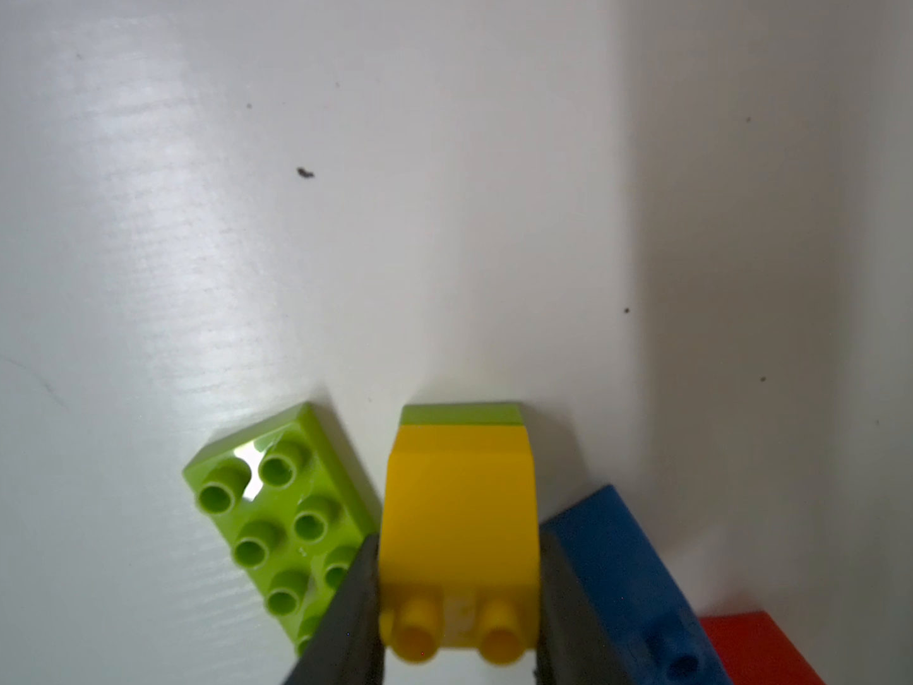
Q: If the camera rolled a full turn around its lens axis, which side of the image would the lime base brick at 270,484 be on, right or left?
A: left
Q: Reading the image line by line, starting at the top like a page of text, which of the lime base brick at 270,484 or the blue brick at 657,637 comes earlier?
A: the lime base brick
Q: Would a rightward swipe starting at the blue brick at 657,637, as seen by the camera, head toward the yellow brick at 459,579?
A: no
Q: With the camera's rightward direction counted as positive, is the sideways correction the gripper needs to line up with the blue brick at 657,637 positive or negative?
A: positive
Q: For the lime base brick at 270,484 to be kept by the crop, which half of the frame should be trimmed off, right or left?
A: right
